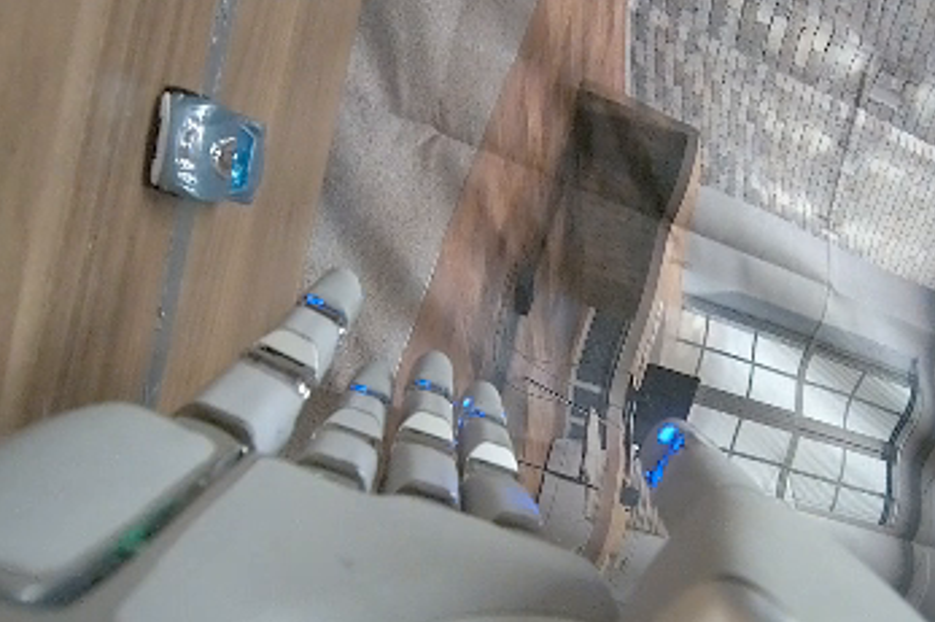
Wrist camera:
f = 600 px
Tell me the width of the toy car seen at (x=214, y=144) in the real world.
About 30mm
